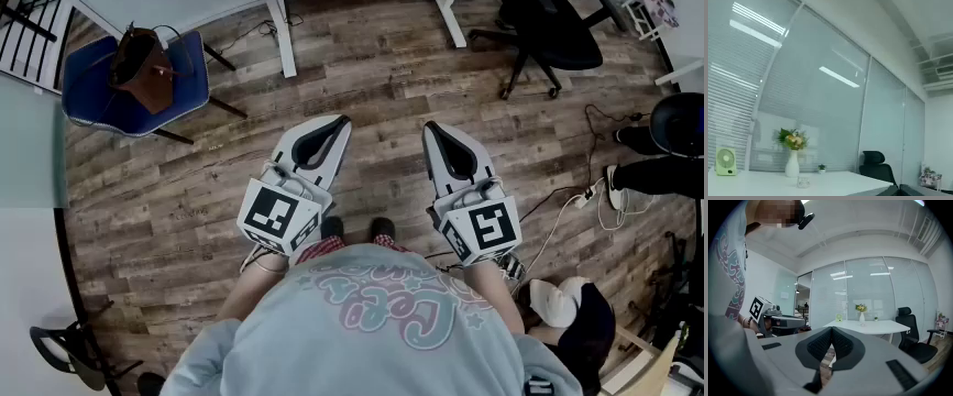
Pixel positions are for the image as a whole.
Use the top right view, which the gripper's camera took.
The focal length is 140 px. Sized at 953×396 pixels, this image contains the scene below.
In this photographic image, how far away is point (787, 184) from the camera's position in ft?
2.571

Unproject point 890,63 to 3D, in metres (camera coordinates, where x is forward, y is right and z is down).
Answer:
(2.170, 0.959, -0.617)

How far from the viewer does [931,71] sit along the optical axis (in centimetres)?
283.8

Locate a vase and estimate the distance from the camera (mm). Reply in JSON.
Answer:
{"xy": [792, 162], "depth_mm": 996}

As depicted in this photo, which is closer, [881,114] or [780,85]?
[780,85]

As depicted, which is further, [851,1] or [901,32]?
[901,32]

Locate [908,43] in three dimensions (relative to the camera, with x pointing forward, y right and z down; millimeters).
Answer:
(2745, 1654, -1359)

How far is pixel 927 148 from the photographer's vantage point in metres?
2.501

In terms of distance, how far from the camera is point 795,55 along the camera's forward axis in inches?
52.98

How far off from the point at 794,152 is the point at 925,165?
9.675ft

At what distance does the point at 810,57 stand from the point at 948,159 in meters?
3.216

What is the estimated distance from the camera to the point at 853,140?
152.1 cm

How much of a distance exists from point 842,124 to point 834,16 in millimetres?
1289

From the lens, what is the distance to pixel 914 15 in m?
2.024

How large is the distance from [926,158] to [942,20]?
308.2cm

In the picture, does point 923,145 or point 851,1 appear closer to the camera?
point 851,1

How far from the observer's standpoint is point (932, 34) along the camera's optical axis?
7.133 ft

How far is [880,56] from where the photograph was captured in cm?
204.3
